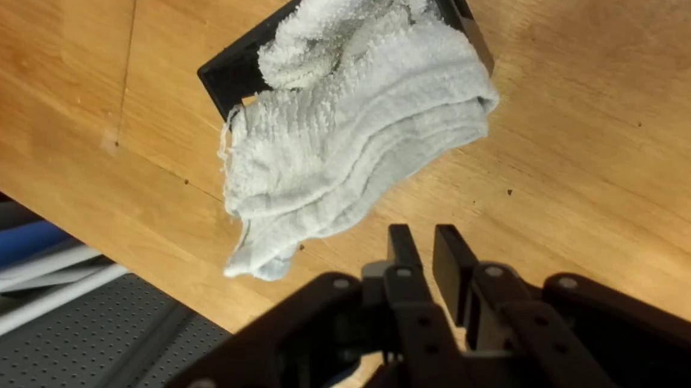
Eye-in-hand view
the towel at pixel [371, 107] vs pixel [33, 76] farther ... pixel [33, 76]
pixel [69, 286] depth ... 95.1 centimeters
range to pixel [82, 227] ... 51.9 centimeters
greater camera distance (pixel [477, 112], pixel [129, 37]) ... pixel [129, 37]
